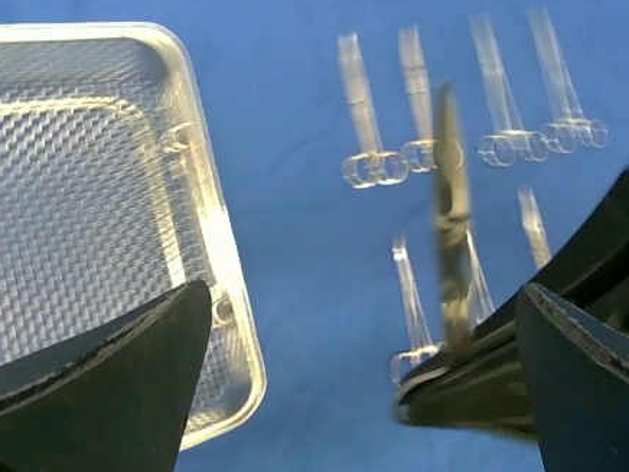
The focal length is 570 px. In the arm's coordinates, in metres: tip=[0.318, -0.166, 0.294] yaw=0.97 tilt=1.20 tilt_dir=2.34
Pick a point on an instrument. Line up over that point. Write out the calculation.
Instrument: at (375, 165)
Going straight down, the gripper lands at: (197, 345)
Gap right in the image: about 0.129 m
Gap up in the image: about 0.154 m
Image right, in the arm's axes = (cos(yaw), sin(yaw)) = (cos(0.97), sin(0.97)) = (0.565, 0.825)
Image up, in the arm's axes = (-sin(yaw), cos(yaw)) = (-0.825, 0.565)
Move = gap right * image right + gap up * image up = 0.129 * (0.565, 0.825) + 0.154 * (-0.825, 0.565) = (-0.054, 0.193) m
Goal = tip + move = (0.318, -0.166) + (-0.054, 0.193) = (0.264, 0.027) m
Length of the move = sqrt((-0.054)^2 + 0.193^2) = 0.200 m
Lined up before moving (within 0.02 m)? 0.200 >= 0.02, so no
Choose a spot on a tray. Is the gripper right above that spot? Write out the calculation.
Tray: at (74, 199)
Going straight down, the gripper lands at: (197, 345)
Gap right in the image: about -0.088 m
Gap up in the image: about 0.089 m
Image right, in the arm's axes = (cos(yaw), sin(yaw)) = (cos(0.97), sin(0.97)) = (0.565, 0.825)
Image up, in the arm's axes = (-sin(yaw), cos(yaw)) = (-0.825, 0.565)
Move = gap right * image right + gap up * image up = -0.088 * (0.565, 0.825) + 0.089 * (-0.825, 0.565) = (-0.123, -0.022) m
Goal = tip + move = (0.318, -0.166) + (-0.123, -0.022) = (0.195, -0.188) m
Length of the move = sqrt((-0.123)^2 + (-0.022)^2) = 0.125 m
Lined up (within 0.02 m)? 0.125 >= 0.02, so no
